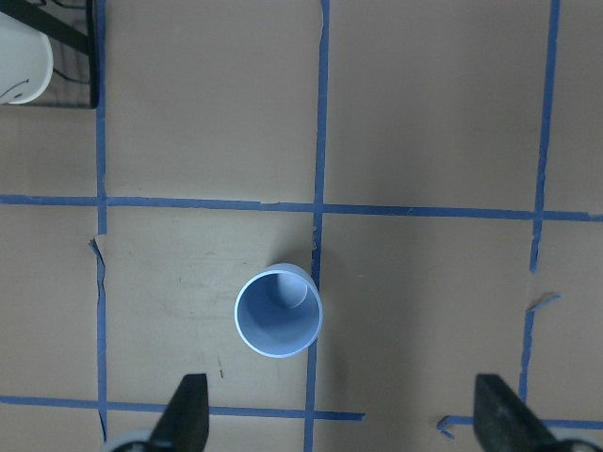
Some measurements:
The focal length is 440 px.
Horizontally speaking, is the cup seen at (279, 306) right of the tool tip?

No.

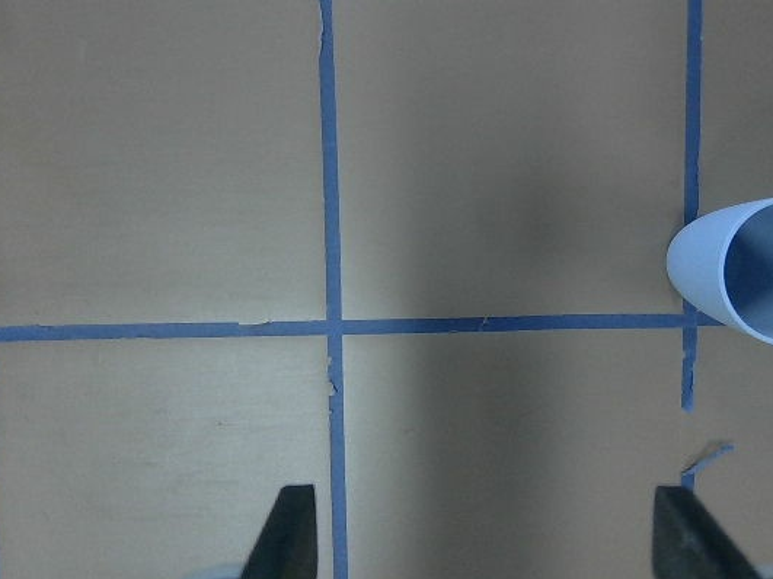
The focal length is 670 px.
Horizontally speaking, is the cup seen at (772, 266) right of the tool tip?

Yes.

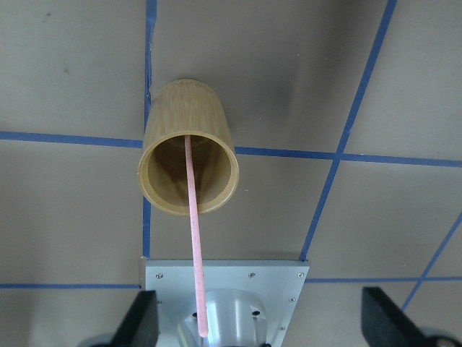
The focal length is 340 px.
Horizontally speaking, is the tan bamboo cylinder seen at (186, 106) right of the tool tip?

No.

